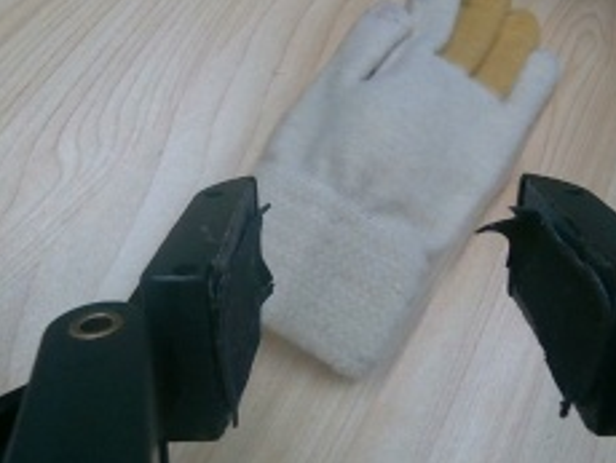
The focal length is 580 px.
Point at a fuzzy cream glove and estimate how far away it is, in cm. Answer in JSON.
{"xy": [392, 151], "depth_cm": 23.8}
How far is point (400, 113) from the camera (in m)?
0.245
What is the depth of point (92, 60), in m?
0.239
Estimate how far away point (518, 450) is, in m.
0.202
